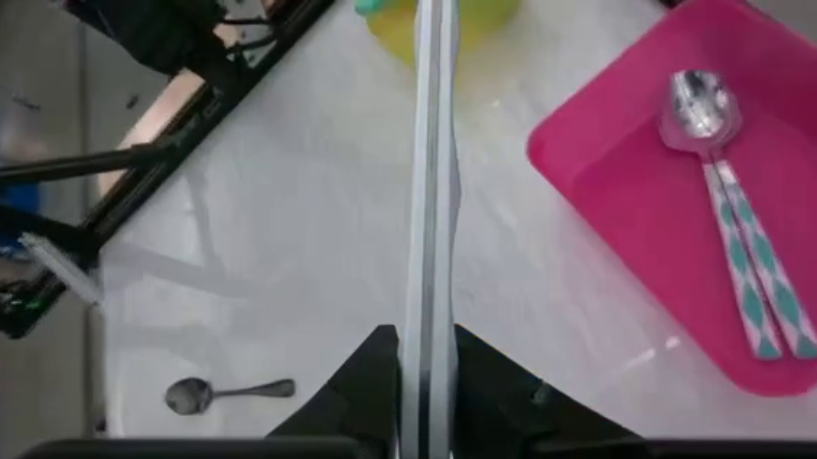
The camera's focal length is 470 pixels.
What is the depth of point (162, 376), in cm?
55.5
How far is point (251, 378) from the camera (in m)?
0.468
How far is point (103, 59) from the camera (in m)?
3.287
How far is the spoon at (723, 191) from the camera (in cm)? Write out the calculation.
Real span ≈ 17.3 cm
Edges: (682, 71), (781, 356)
Span in the image = √((781 - 682)² + (356 - 71)²) = 302 px
Depth = focal length · real span / span in the image = 470 · 17.3 / 302 = 26.9 cm
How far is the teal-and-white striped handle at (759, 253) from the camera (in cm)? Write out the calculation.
Real span ≈ 11.3 cm
Edges: (716, 167), (812, 358)
Span in the image = √((812 - 716)² + (358 - 167)²) = 214 px
Depth = focal length · real span / span in the image = 470 · 11.3 / 214 = 24.8 cm
